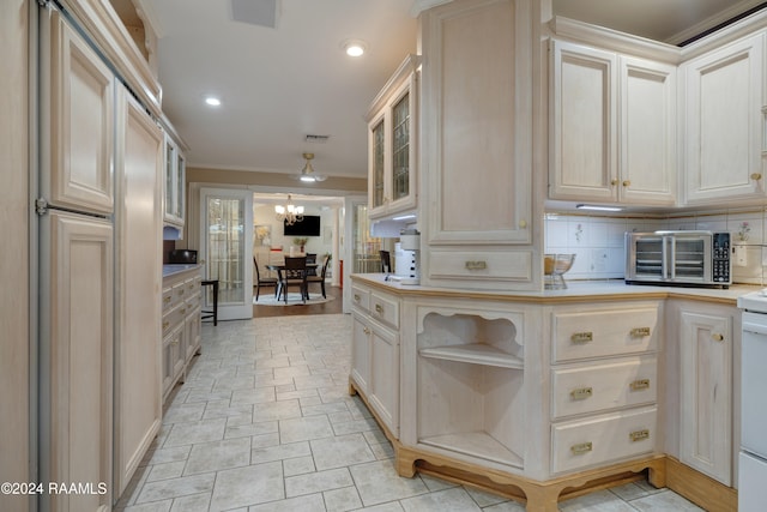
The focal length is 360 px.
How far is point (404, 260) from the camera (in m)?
2.188
